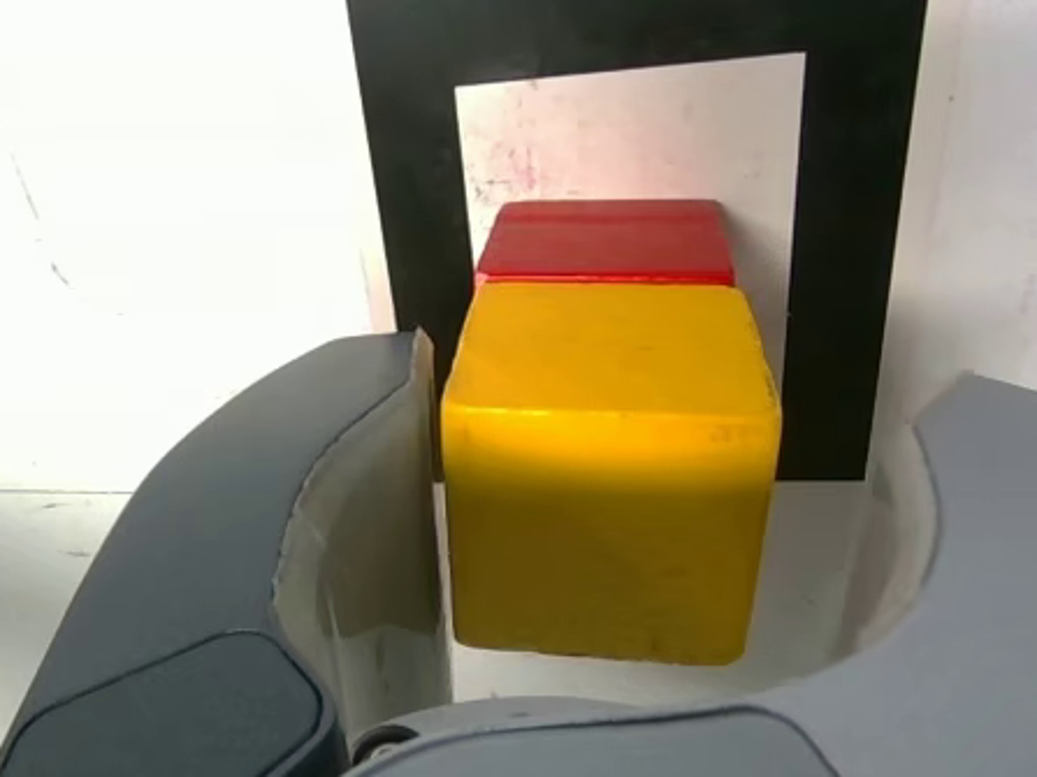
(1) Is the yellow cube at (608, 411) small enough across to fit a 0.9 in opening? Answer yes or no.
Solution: No.
